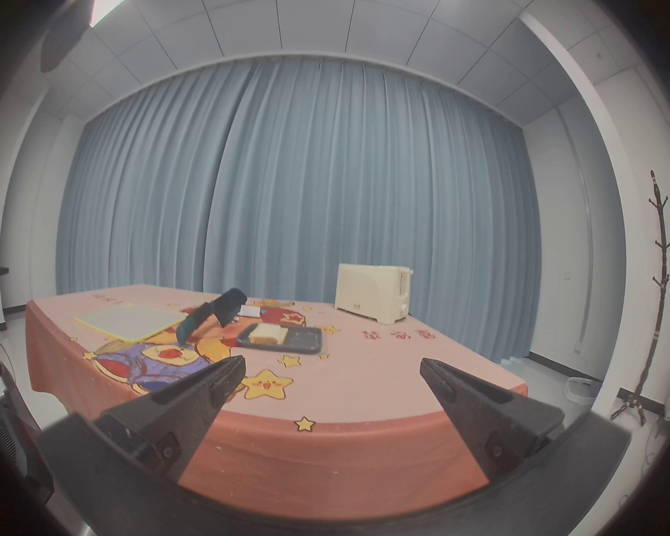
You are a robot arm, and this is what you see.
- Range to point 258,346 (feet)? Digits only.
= 1.0
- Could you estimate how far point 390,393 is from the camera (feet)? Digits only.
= 0.7
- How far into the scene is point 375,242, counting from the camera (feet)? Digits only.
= 4.1
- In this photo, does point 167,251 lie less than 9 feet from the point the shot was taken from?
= yes
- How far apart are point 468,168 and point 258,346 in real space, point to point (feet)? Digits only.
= 6.2
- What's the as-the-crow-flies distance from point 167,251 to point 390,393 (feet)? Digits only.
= 5.4
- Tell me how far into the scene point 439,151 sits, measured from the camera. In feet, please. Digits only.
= 4.1
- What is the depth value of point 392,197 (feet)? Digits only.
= 4.0
